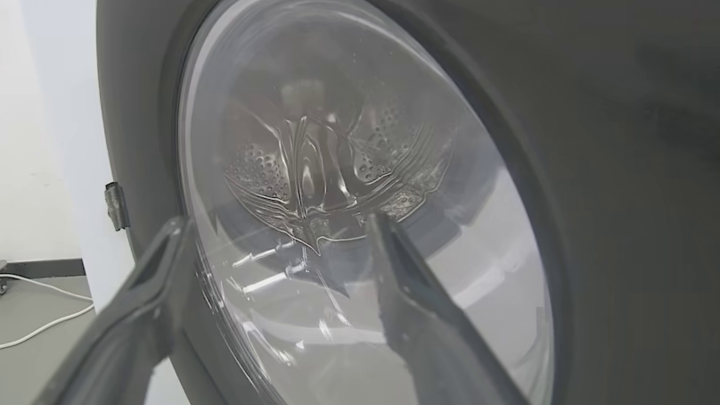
deeper of the spot at [69, 55] and the spot at [20, 367]: The spot at [20, 367].
Euclidean the spot at [57, 276]–the spot at [20, 367]: 34.2 cm.
straight-line distance the spot at [86, 98] to the spot at [69, 55]: 4.0 cm.
d(the spot at [15, 192], the spot at [101, 168]): 80.0 cm.
depth to the spot at [57, 276]: 106.3 cm.
the spot at [101, 168] observed depth: 40.3 cm.
